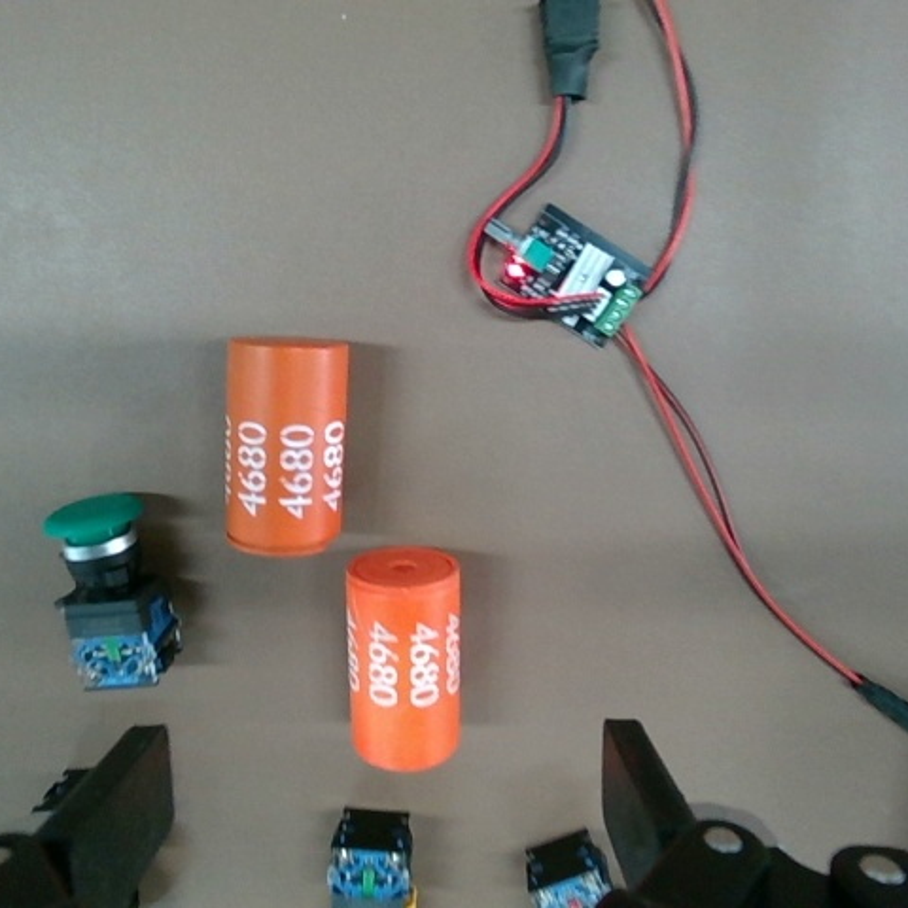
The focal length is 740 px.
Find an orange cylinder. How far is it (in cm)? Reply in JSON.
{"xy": [286, 383], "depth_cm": 26.4}
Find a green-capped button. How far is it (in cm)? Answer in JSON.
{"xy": [87, 521], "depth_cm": 29.3}
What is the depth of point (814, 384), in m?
0.297
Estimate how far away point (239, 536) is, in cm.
28.1
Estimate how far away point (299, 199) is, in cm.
28.8
